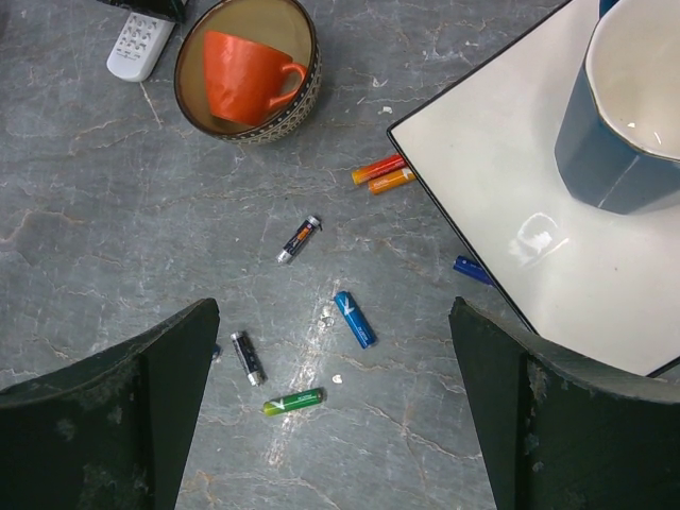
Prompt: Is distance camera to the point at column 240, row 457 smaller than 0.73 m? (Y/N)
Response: Y

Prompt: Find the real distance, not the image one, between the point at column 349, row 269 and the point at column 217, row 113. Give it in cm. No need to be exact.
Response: about 15 cm

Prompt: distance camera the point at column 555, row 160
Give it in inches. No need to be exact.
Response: about 10 in

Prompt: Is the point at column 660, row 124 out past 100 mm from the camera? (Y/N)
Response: Y

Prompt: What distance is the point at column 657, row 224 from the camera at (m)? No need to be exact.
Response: about 0.24 m

